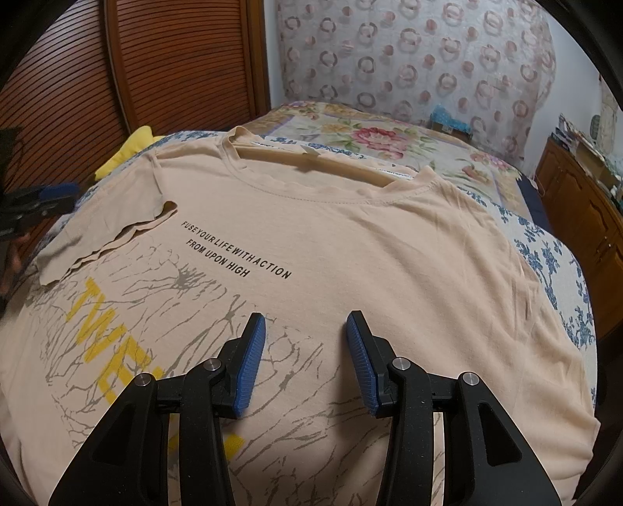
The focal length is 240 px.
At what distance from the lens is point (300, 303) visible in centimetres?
13.4

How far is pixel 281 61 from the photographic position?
1589 mm

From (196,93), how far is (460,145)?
4.181ft

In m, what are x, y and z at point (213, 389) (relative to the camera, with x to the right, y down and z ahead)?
(-0.029, 0.042, 0.065)

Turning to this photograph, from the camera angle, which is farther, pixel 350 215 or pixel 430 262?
pixel 350 215

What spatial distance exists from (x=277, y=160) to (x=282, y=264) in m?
0.141

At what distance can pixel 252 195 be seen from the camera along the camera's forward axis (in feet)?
0.672

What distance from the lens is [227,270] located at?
15.1 cm

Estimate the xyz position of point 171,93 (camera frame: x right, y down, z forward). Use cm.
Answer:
(-51.2, -63.7, 65.9)

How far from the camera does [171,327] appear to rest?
0.410ft

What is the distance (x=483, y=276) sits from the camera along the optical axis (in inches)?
5.39

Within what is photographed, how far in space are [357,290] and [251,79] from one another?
52.11 inches

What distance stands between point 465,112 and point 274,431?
2080mm

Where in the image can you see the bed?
(553, 264)

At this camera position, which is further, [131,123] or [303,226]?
[131,123]

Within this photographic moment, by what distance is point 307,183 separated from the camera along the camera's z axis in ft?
0.702

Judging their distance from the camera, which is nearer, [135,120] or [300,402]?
[300,402]

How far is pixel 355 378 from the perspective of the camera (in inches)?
4.15
